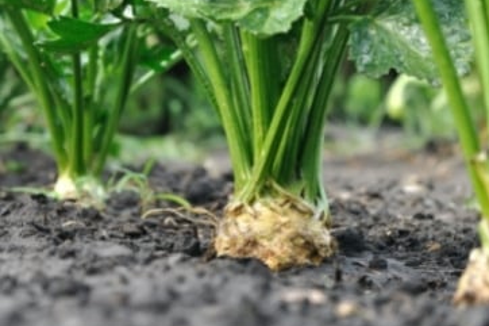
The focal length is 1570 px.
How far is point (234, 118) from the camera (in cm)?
128.3
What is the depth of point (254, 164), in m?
1.263
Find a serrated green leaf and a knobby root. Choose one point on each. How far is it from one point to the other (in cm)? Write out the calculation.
Serrated green leaf: at (237, 11), depth: about 119.6 cm
Knobby root: at (274, 233), depth: about 123.8 cm
Offset in the image plane: about 17.8 cm
Depth offset = 123.8 - 119.6 = 4.2 cm
Total distance = sqrt(offset in the image plane^2 + depth offset^2) = sqrt(17.8^2 + 4.2^2) = 18.3 cm
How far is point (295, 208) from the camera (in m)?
1.252
